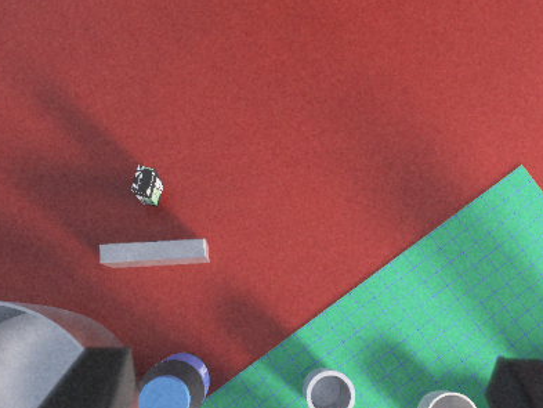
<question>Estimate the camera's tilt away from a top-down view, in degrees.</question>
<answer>11 deg</answer>
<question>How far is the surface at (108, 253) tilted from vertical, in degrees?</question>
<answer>89 deg</answer>
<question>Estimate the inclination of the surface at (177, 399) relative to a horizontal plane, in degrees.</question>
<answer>0 deg</answer>
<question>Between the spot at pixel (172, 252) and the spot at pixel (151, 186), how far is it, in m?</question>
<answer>0.054 m</answer>
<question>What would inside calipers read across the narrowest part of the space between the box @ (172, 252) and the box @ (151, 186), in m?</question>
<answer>0.035 m</answer>
